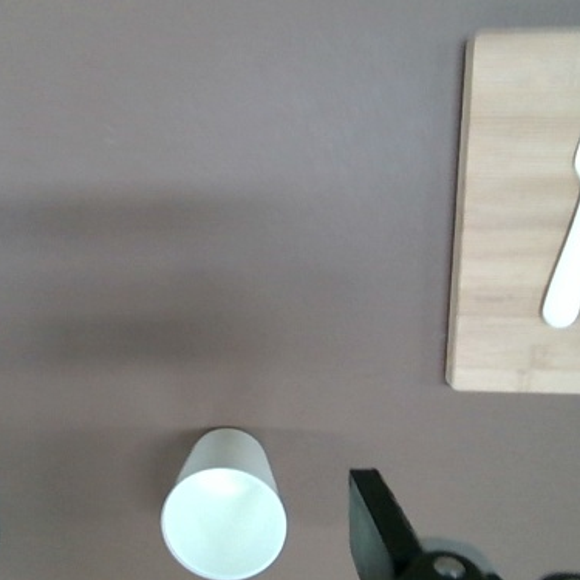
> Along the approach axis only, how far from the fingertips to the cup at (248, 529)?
21.3 centimetres in the pointing direction.
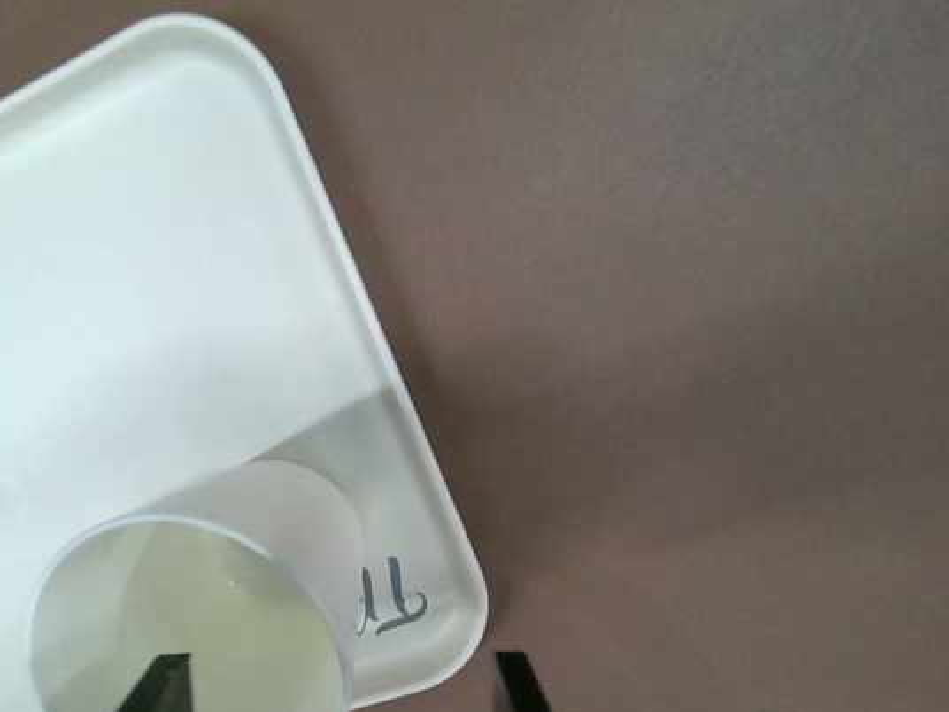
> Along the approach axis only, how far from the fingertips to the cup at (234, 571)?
6.7 centimetres in the pointing direction.
